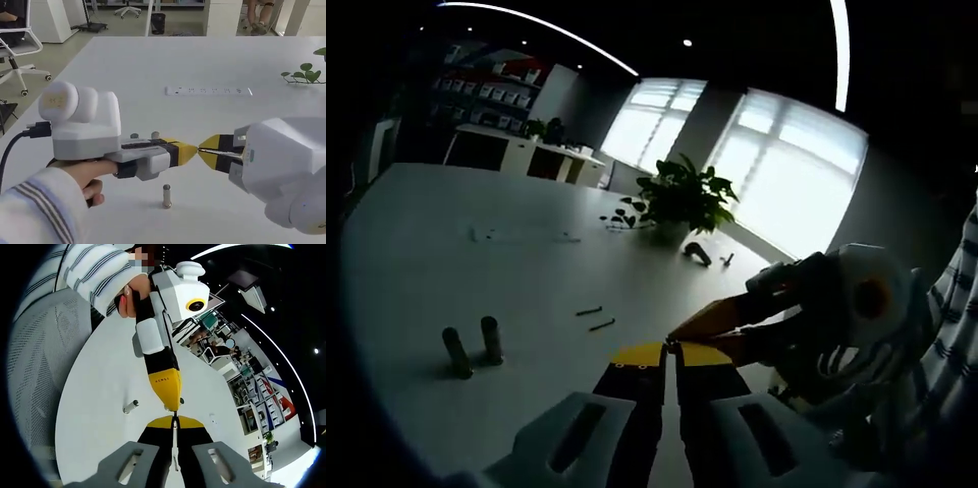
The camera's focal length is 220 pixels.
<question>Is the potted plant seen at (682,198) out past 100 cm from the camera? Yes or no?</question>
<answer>No</answer>
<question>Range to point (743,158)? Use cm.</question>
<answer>239 cm</answer>
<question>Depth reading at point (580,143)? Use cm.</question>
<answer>331 cm</answer>
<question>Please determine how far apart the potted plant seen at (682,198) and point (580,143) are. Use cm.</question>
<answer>342 cm</answer>
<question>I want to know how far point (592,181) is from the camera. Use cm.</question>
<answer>309 cm</answer>
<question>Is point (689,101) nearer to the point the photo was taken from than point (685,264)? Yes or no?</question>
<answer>No</answer>
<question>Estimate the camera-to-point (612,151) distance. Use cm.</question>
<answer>374 cm</answer>
